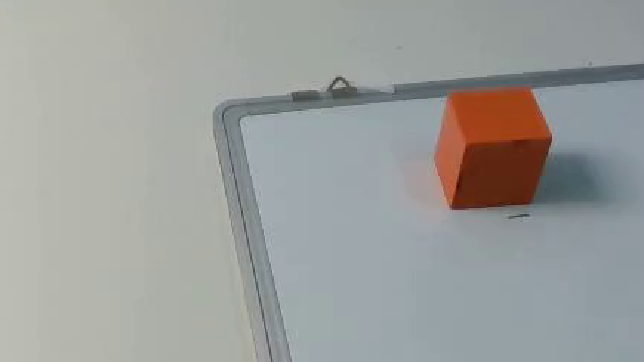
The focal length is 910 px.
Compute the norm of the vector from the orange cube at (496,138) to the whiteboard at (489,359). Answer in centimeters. 12.7 cm
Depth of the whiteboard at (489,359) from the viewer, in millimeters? 473 mm
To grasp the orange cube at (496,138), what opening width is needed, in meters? 0.065 m
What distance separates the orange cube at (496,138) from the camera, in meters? 0.508 m
